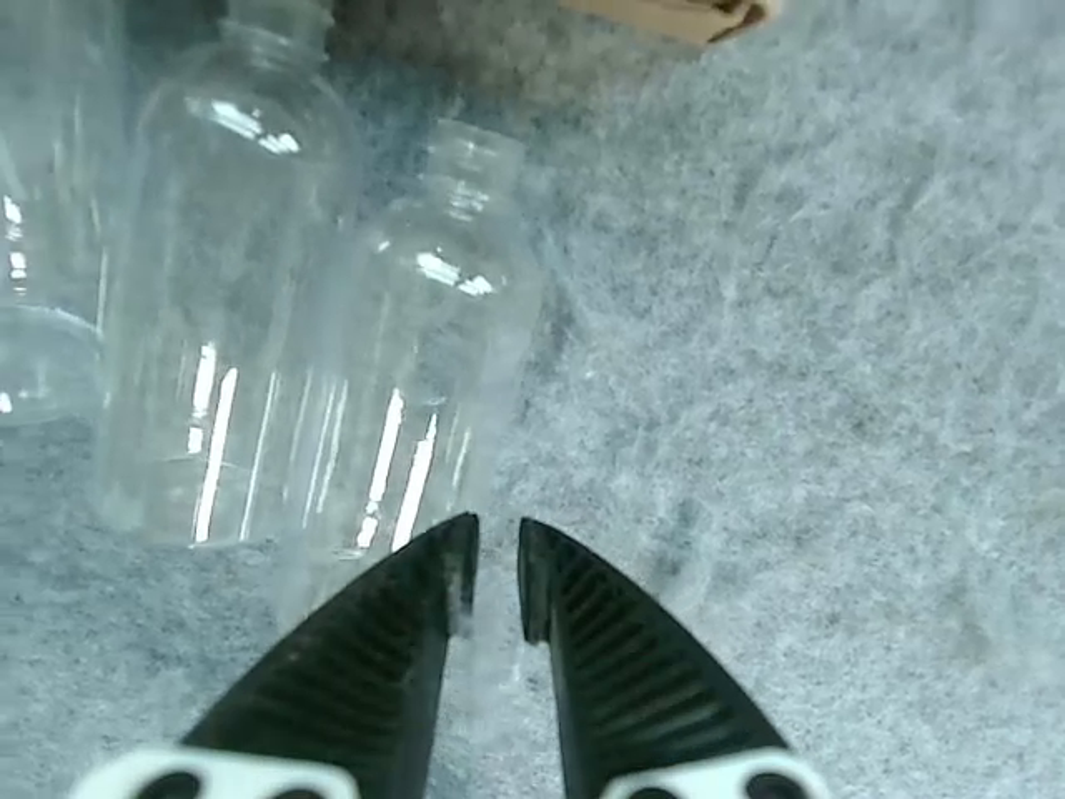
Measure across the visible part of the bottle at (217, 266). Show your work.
Physical size ≈ 4.6 cm
Opposite edges: (121, 250), (326, 286)
Size in pixels = √((326 − 121)² + (286 − 250)²) = 208 px
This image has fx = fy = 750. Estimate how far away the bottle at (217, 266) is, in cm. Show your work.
Depth = focal length × physical size / size in pixels = 750 × 4.6 / 208 = 16.6 cm
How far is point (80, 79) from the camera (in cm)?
15.9
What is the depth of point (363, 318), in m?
0.174
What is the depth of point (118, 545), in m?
0.194
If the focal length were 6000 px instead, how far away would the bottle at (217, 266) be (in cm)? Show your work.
Depth = focal length × physical size / size in pixels = 6000 × 4.6 / 208 = 132.7 cm
